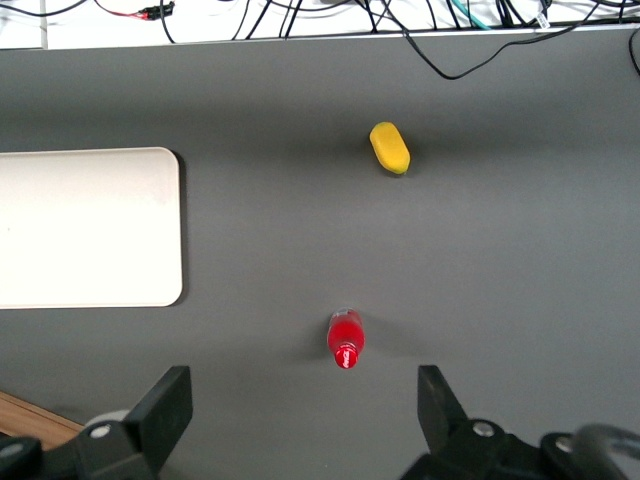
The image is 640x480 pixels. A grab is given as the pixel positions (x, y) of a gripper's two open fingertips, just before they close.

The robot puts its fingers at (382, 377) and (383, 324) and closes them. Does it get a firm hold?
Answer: No

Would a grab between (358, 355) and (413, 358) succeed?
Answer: No

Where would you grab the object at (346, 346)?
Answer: [[318, 352], [373, 349]]

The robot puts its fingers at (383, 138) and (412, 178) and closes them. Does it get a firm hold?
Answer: No

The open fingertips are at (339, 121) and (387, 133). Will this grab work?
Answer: No

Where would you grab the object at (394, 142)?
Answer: [[370, 160], [405, 142]]

